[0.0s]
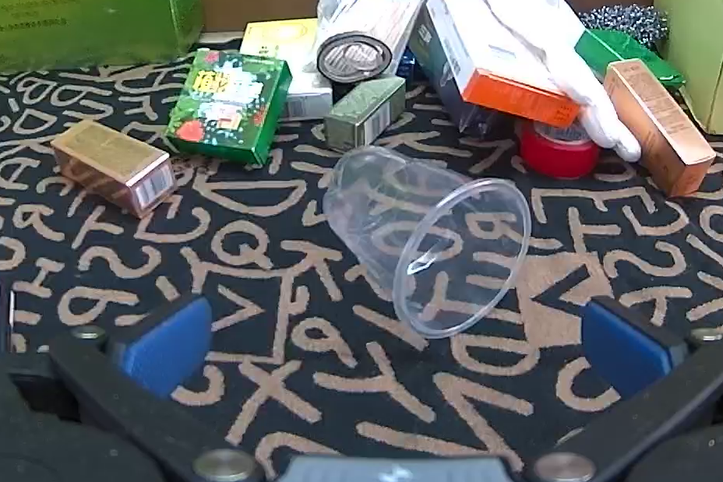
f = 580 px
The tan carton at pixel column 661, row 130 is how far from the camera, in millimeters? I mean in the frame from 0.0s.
roughly 298 mm
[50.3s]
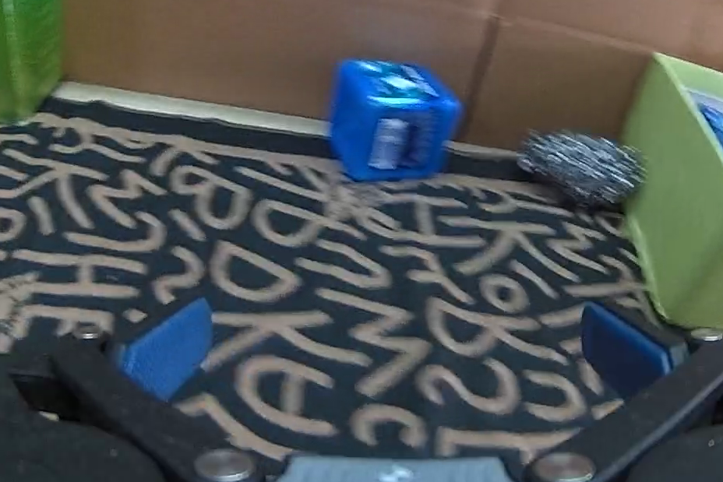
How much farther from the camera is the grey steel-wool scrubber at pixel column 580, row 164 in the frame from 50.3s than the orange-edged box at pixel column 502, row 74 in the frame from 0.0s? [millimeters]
56 mm
